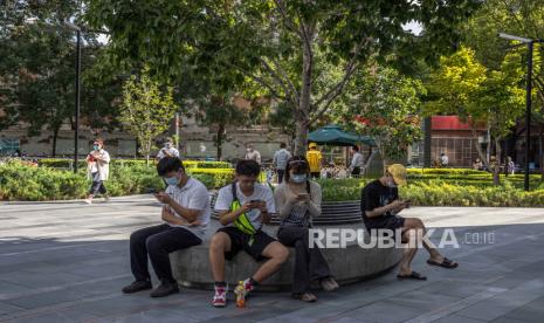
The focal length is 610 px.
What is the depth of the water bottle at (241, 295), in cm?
605.5
